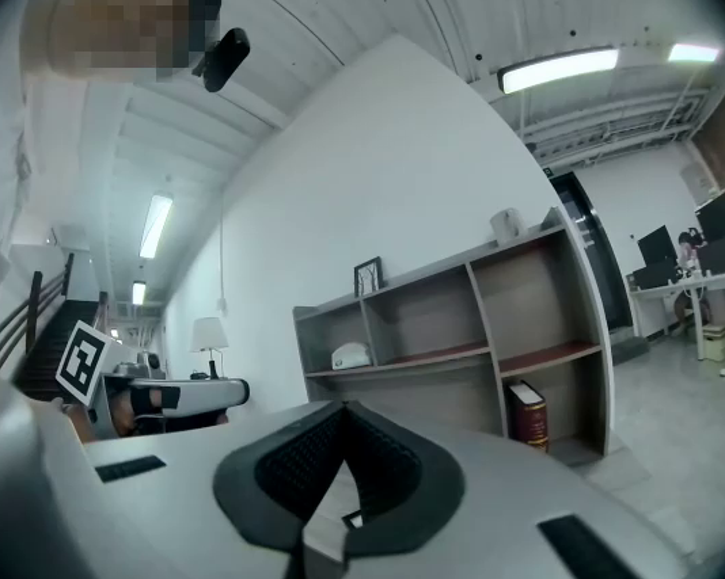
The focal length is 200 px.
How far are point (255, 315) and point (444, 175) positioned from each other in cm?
120.5

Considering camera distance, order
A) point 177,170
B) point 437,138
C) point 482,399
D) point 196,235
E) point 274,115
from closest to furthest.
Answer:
point 482,399
point 437,138
point 274,115
point 177,170
point 196,235

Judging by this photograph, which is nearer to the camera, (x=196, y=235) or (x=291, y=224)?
(x=291, y=224)

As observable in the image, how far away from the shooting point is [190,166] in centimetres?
147.8

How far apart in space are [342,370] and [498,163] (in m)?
0.854

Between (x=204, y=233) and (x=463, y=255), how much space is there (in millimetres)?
2590

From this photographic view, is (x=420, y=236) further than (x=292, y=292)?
No

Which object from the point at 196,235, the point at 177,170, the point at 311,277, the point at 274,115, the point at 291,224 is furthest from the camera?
the point at 196,235

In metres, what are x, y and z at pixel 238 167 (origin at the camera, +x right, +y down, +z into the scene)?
(-1.203, -1.224, 1.663)

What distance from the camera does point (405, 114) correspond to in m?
0.747

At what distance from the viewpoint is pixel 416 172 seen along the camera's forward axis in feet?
2.303

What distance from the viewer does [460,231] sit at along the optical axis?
605 mm

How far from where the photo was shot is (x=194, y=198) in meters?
1.839

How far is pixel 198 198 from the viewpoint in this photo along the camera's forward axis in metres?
1.862

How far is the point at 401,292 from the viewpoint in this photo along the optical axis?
648mm

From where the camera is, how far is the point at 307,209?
3.258 feet

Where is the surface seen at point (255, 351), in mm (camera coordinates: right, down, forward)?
(-655, 382, 1132)

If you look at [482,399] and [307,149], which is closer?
[482,399]

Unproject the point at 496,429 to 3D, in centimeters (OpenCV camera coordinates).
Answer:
(40.6, 41.0, 47.8)

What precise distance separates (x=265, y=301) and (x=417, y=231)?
908mm

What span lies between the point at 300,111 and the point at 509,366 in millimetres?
1850

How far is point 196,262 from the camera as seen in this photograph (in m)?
2.028

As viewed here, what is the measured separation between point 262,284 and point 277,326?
0.294 m
